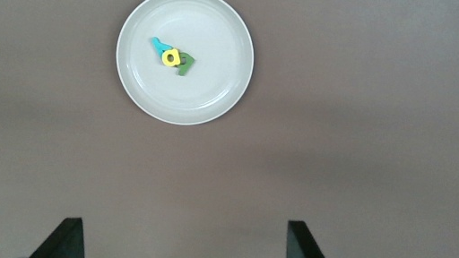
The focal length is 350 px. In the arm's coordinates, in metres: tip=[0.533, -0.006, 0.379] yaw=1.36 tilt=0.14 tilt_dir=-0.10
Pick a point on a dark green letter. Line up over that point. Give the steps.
Dark green letter: pixel (187, 67)
Spot straight below the gripper: (197, 79)
Error right in the picture: about -0.014 m
Error up in the picture: about 0.018 m
Picture right, in the arm's axes = (cos(yaw), sin(yaw)) = (cos(1.36), sin(1.36)) = (0.209, 0.978)
Picture up, in the arm's axes = (-sin(yaw), cos(yaw)) = (-0.978, 0.209)
Move = error right * picture right + error up * picture up = -0.014 * (0.209, 0.978) + 0.018 * (-0.978, 0.209) = (-0.021, -0.010) m
Goal = tip + move = (0.533, -0.006) + (-0.021, -0.010) = (0.512, -0.016) m
Distance to move = sqrt((-0.021)^2 + (-0.010)^2) = 0.023 m
Lined up to begin with (within 0.02 m)? 0.023 >= 0.02, so no
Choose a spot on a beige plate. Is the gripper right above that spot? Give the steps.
Beige plate: pixel (213, 30)
Spot straight below the gripper: (197, 79)
Error right in the picture: about 0.025 m
Error up in the picture: about 0.074 m
Picture right, in the arm's axes = (cos(yaw), sin(yaw)) = (cos(1.36), sin(1.36)) = (0.209, 0.978)
Picture up, in the arm's axes = (-sin(yaw), cos(yaw)) = (-0.978, 0.209)
Move = error right * picture right + error up * picture up = 0.025 * (0.209, 0.978) + 0.074 * (-0.978, 0.209) = (-0.067, 0.040) m
Goal = tip + move = (0.533, -0.006) + (-0.067, 0.040) = (0.466, 0.034) m
Distance to move = sqrt((-0.067)^2 + 0.040^2) = 0.078 m
Lined up (within 0.02 m)? 0.078 >= 0.02, so no
